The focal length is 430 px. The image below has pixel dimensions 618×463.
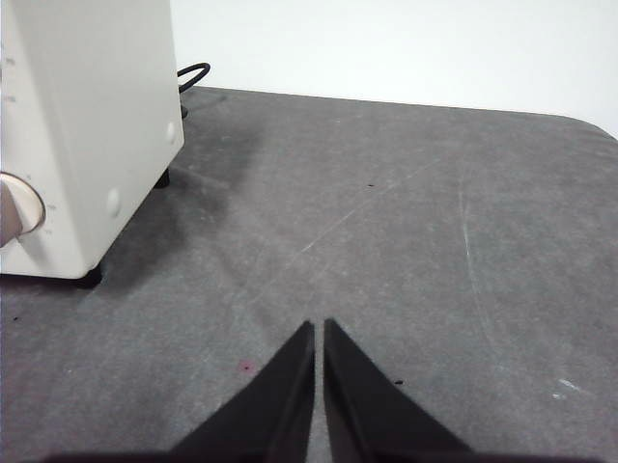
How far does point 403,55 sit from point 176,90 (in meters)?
0.387

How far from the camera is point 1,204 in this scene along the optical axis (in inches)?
8.69

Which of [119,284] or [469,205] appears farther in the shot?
[469,205]

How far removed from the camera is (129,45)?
11.30 inches

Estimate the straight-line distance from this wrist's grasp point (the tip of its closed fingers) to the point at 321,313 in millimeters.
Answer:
170

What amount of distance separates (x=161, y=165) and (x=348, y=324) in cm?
20.5

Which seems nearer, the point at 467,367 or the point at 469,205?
the point at 467,367

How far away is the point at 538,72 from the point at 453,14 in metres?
0.157

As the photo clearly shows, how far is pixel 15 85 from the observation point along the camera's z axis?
0.644 feet

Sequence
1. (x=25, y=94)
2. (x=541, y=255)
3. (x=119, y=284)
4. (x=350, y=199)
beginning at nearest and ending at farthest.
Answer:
1. (x=25, y=94)
2. (x=119, y=284)
3. (x=541, y=255)
4. (x=350, y=199)

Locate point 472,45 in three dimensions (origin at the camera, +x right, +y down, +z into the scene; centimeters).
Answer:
(22.5, -26.7, 63.2)

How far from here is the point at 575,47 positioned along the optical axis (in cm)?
62.6

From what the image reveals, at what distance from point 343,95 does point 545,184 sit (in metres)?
0.330

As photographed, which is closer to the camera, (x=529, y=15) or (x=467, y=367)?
(x=467, y=367)

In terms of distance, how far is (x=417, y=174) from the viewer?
0.480 metres

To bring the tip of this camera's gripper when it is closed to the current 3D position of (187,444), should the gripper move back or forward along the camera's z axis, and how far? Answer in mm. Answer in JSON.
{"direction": "back", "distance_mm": 55}

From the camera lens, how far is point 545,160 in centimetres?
54.0

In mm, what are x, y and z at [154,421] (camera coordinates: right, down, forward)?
(-82, 96, 220)

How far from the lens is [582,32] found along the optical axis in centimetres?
61.4

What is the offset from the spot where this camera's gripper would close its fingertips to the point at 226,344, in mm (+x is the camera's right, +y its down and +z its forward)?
(-55, 40, 140)

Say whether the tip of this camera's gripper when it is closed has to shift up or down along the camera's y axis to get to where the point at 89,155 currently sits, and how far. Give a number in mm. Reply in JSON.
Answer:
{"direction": "up", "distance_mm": 72}

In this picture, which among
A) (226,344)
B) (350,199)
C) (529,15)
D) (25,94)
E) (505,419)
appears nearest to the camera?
(25,94)

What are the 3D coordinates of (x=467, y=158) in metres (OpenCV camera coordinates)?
(0.182, -0.087, 0.527)

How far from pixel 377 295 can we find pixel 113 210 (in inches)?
7.34

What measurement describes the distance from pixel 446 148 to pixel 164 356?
1.399 feet

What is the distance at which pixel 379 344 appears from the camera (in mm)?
273

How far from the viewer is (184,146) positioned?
491 mm
